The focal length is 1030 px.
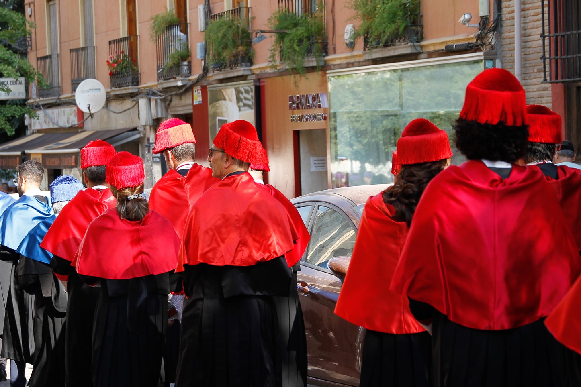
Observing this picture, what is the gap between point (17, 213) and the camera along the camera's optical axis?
7552mm

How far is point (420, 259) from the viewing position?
408cm

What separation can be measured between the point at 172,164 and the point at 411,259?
12.6 feet

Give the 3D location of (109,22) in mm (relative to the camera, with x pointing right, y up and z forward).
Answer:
(-4519, 4270, 25424)

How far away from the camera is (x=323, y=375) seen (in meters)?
6.91

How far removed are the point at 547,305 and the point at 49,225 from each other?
443 cm

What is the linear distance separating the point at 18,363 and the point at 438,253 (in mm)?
4854

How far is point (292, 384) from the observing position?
5874 millimetres

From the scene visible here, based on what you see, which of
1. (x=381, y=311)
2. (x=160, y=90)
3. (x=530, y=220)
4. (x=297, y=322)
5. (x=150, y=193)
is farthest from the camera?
(x=160, y=90)

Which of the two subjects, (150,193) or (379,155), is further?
(379,155)

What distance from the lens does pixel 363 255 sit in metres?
4.98

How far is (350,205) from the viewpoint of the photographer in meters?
7.14

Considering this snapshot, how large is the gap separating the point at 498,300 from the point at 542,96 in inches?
410

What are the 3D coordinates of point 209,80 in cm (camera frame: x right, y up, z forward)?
(-170, 236, 2140)

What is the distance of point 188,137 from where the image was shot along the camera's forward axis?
7.69m

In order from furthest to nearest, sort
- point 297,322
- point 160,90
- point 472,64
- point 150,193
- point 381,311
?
point 160,90, point 472,64, point 150,193, point 297,322, point 381,311

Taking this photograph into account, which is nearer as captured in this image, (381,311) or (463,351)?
(463,351)

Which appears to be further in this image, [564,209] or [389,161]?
[389,161]

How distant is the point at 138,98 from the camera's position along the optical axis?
23900 mm

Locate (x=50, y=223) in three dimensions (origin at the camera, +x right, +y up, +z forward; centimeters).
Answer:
(-175, -22, 747)

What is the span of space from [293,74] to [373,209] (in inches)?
549

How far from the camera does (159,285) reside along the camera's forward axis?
20.4 feet

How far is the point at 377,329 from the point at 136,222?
1868mm
